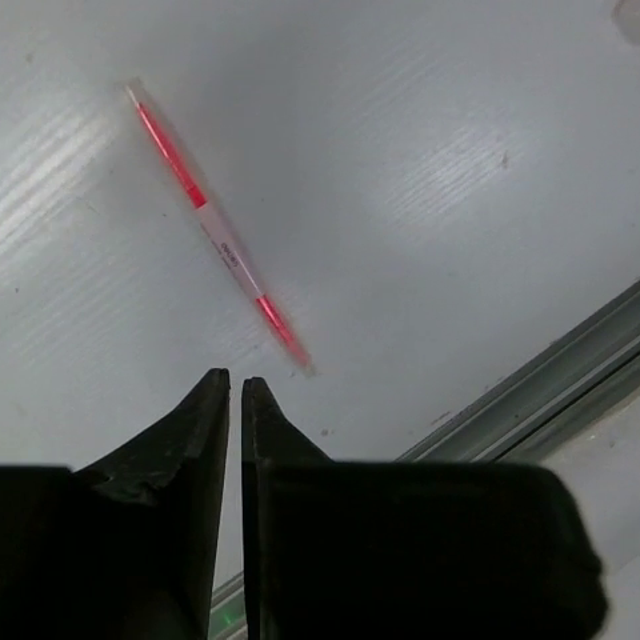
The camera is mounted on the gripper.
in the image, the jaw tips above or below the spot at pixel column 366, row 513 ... above
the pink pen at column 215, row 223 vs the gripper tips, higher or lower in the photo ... higher
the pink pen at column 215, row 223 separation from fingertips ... 0.098 m
